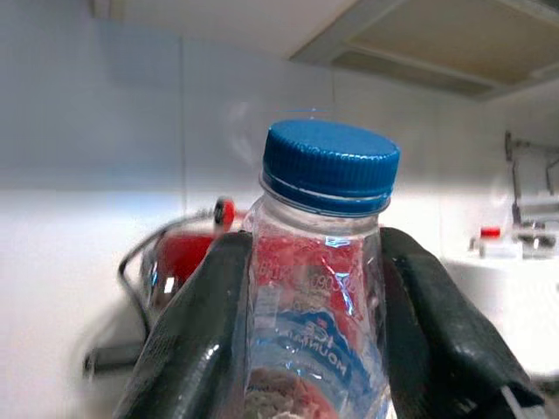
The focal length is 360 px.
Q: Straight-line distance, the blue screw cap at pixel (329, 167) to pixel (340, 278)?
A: Somewhere around 0.025 m.
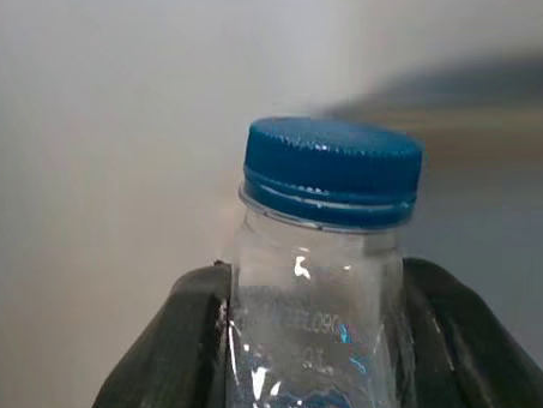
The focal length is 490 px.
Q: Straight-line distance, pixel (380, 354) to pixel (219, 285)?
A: Somewhere around 0.029 m.
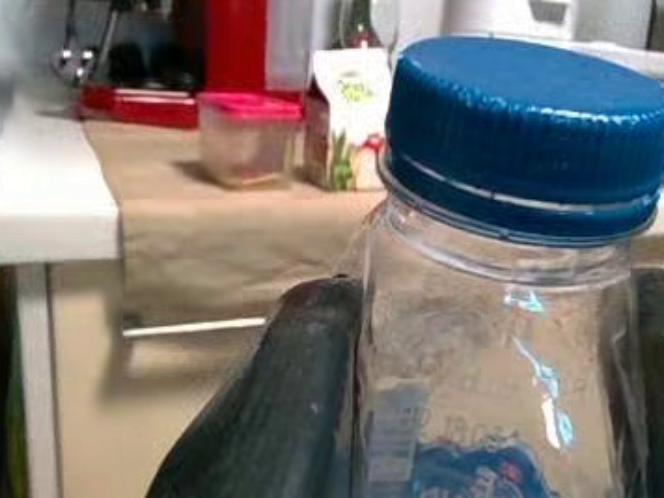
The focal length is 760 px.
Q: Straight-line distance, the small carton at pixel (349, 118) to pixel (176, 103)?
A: Somewhere around 0.296 m.
